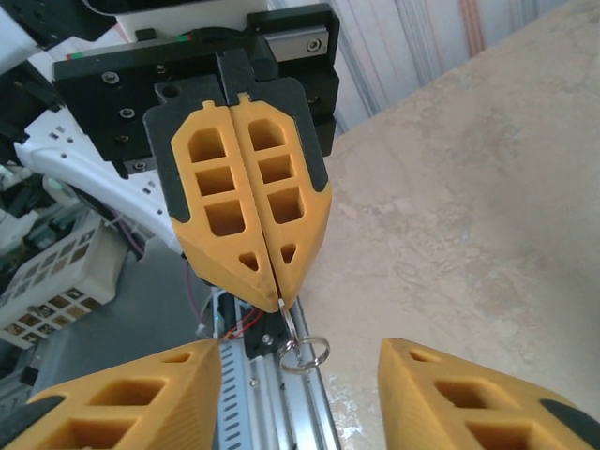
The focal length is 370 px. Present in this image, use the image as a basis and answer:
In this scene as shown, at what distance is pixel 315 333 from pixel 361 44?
512mm

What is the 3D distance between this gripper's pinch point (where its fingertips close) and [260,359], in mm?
377

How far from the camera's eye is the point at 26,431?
56 millimetres

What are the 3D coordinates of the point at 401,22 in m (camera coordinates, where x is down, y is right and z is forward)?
(-0.356, 0.184, 0.650)

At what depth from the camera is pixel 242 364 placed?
454 millimetres

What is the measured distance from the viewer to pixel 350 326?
417 millimetres

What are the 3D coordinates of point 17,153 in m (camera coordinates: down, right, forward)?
(-0.070, -0.282, 0.368)

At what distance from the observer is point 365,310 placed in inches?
16.62

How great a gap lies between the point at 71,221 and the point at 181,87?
3.963 ft

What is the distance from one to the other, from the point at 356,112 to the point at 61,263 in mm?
648

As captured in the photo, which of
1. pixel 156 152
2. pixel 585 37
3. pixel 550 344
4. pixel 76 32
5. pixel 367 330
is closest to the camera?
pixel 156 152

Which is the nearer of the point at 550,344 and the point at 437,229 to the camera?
the point at 550,344

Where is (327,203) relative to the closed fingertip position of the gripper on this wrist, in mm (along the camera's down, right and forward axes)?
(-40, 9, 23)

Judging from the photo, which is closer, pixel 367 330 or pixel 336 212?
pixel 367 330

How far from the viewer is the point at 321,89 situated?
0.158 m

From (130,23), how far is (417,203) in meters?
0.418

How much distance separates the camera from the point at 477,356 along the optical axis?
0.333 metres

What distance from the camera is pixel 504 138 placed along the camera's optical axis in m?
0.489

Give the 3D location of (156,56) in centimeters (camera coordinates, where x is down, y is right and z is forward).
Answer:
(-5.5, -4.7, 12.1)

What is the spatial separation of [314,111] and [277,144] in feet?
0.164

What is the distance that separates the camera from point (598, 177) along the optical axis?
388 millimetres

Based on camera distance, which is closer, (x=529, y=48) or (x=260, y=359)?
(x=260, y=359)

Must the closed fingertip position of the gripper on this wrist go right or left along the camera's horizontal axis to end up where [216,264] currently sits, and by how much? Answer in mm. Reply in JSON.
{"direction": "left", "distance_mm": 25}

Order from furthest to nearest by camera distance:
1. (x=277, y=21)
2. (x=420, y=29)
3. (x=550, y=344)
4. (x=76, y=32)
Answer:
(x=420, y=29) → (x=550, y=344) → (x=76, y=32) → (x=277, y=21)

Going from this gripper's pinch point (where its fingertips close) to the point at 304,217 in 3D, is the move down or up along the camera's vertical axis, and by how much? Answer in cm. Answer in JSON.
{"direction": "up", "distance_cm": 3.5}

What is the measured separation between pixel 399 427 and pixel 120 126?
132 millimetres

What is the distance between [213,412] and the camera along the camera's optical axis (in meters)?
0.087
